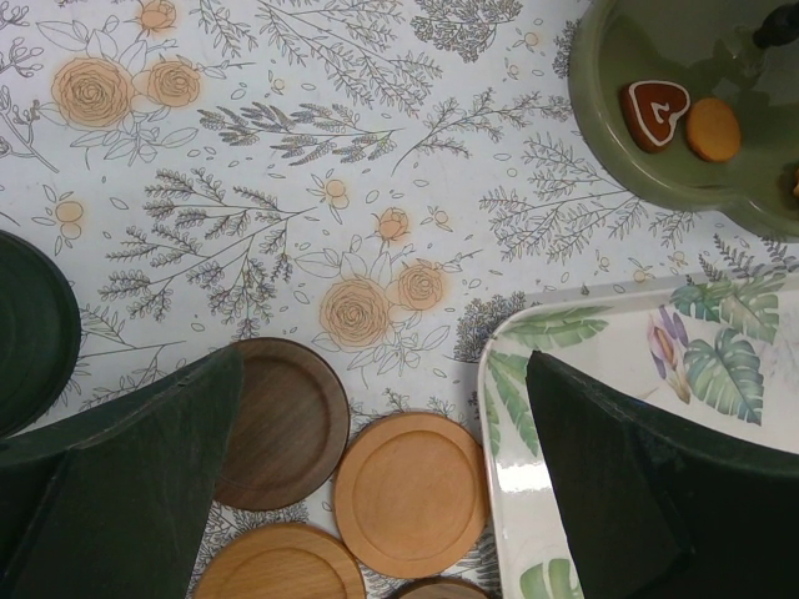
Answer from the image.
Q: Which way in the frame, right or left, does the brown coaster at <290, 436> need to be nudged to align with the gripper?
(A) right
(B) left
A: A
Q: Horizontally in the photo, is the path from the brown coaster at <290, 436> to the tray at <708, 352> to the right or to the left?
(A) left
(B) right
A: B
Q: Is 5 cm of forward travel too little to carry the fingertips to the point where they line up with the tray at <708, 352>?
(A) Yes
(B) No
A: A
